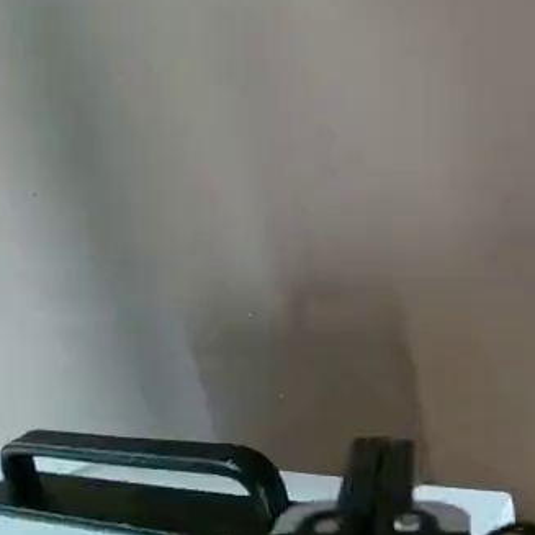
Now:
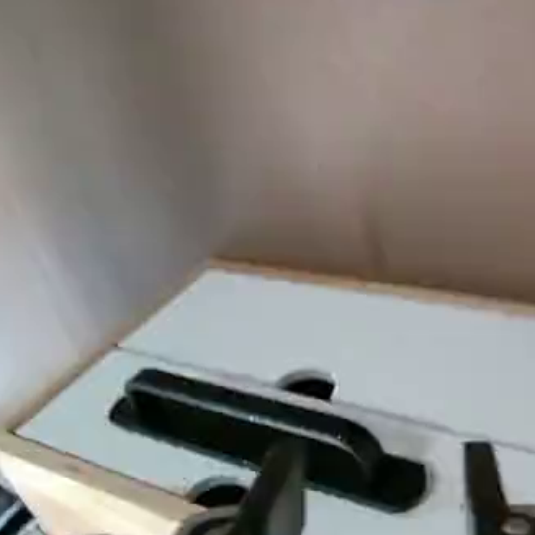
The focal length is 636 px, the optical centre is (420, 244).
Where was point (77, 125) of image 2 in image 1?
[53, 359]
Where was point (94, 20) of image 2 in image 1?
[77, 264]
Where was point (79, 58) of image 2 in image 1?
[60, 297]
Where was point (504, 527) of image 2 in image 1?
on the gripper
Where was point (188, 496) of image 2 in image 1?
out of view
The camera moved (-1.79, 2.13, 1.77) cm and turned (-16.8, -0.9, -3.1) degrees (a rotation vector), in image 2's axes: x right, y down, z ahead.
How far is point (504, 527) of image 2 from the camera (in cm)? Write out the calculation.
In image 1: it moves with the camera, so can't triangulate
Depth by eye ≈ 10.7 cm
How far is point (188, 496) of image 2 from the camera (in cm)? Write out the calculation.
In image 1: out of view, so can't triangulate
Depth by eye ≈ 33.0 cm
